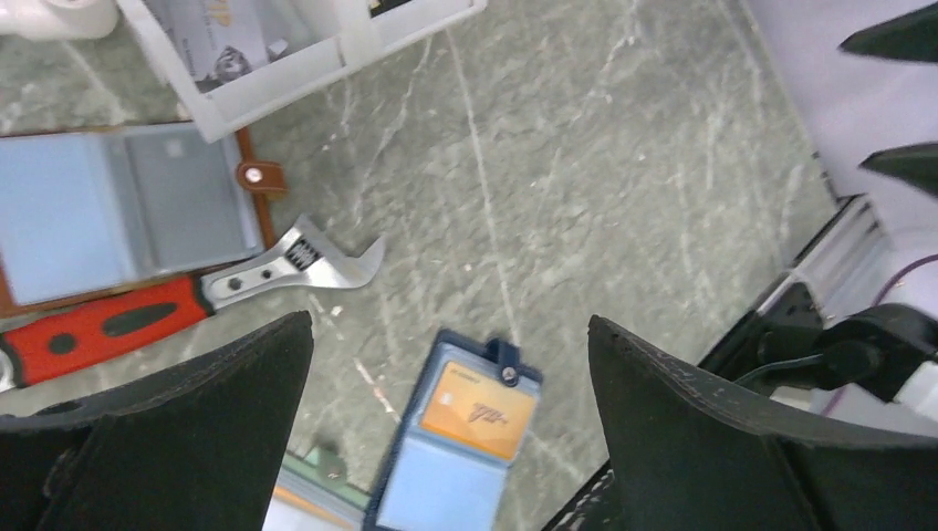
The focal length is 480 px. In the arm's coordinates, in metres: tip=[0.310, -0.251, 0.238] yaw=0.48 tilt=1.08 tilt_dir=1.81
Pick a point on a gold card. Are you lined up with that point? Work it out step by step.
Gold card: pixel (480, 409)
Where the gripper would land if lowered straight down: (334, 329)
Error right in the picture ≈ 0.113 m
Error up in the picture ≈ -0.061 m
Picture right, in the arm's axes = (cos(yaw), sin(yaw)) = (cos(0.48), sin(0.48)) = (0.887, 0.462)
Picture up, in the arm's axes = (-sin(yaw), cos(yaw)) = (-0.462, 0.887)
Move = error right × picture right + error up × picture up = 0.113 × (0.887, 0.462) + (-0.061) × (-0.462, 0.887) = (0.128, -0.002) m
Goal = tip + move = (0.310, -0.251) + (0.128, -0.002) = (0.438, -0.253) m
Length of the move = √(0.128² + (-0.002)²) = 0.128 m
Lined up (within 0.02 m)? 0.128 ≥ 0.02, so no
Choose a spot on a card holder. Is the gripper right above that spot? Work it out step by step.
Card holder: pixel (438, 489)
Where the gripper would land if lowered straight down: (334, 329)
Error right in the picture ≈ 0.081 m
Error up in the picture ≈ -0.119 m
Picture right, in the arm's axes = (cos(yaw), sin(yaw)) = (cos(0.48), sin(0.48)) = (0.887, 0.462)
Picture up, in the arm's axes = (-sin(yaw), cos(yaw)) = (-0.462, 0.887)
Move = error right × picture right + error up × picture up = 0.081 × (0.887, 0.462) + (-0.119) × (-0.462, 0.887) = (0.127, -0.068) m
Goal = tip + move = (0.310, -0.251) + (0.127, -0.068) = (0.437, -0.319) m
Length of the move = √(0.127² + (-0.068)²) = 0.144 m
Lined up (within 0.02 m)? 0.144 ≥ 0.02, so no
